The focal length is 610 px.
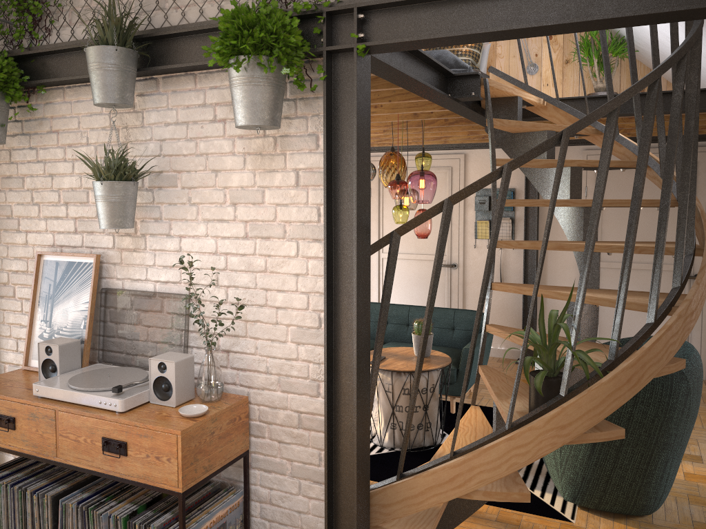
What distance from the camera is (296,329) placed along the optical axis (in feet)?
8.22

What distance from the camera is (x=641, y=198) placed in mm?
2451

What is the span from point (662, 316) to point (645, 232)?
13.3 ft

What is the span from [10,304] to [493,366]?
15.8 feet

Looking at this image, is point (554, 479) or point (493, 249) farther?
point (554, 479)

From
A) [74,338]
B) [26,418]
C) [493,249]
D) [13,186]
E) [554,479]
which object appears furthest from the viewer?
[554,479]

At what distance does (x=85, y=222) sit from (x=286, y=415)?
54.0 inches

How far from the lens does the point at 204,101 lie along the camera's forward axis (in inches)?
104

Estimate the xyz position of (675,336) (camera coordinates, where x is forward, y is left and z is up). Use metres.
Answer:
(2.50, -1.32, -0.40)

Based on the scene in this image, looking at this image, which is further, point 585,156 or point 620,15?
point 585,156

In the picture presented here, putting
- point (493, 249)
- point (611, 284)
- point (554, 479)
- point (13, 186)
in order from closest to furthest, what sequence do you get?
1. point (493, 249)
2. point (13, 186)
3. point (554, 479)
4. point (611, 284)

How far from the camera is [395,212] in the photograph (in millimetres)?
4587

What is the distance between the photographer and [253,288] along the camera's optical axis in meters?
2.58

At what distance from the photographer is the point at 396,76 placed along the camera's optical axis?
9.05 feet

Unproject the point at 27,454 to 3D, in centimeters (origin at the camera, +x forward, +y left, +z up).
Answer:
(256, 136, -90)

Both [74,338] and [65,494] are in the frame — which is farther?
[74,338]

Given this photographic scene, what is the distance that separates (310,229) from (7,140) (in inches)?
71.9

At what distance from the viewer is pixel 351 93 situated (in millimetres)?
2295

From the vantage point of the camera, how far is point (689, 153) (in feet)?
8.85

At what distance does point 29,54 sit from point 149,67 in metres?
0.72

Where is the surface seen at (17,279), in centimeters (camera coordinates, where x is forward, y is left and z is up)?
(319, 175, -21)

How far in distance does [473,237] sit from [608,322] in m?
1.67

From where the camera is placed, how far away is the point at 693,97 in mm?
2718
